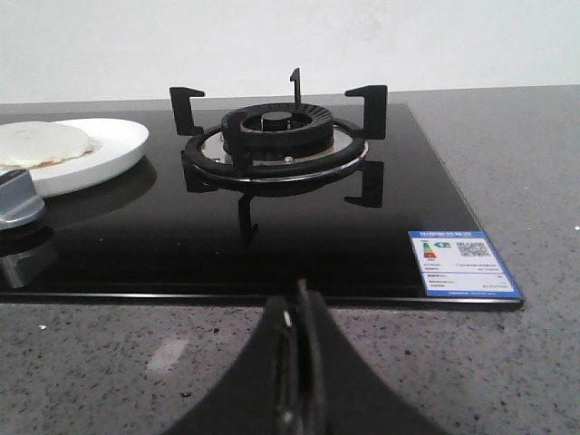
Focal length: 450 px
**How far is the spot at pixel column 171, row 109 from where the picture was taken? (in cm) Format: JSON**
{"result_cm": 63.6}

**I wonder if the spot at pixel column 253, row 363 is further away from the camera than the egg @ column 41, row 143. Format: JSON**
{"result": false}

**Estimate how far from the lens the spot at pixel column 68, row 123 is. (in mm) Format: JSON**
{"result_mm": 499}

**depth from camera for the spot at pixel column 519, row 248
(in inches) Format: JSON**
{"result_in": 10.9}

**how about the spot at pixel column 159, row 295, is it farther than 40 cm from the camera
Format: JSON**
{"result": false}

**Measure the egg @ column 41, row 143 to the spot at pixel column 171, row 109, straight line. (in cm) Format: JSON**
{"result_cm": 22.4}

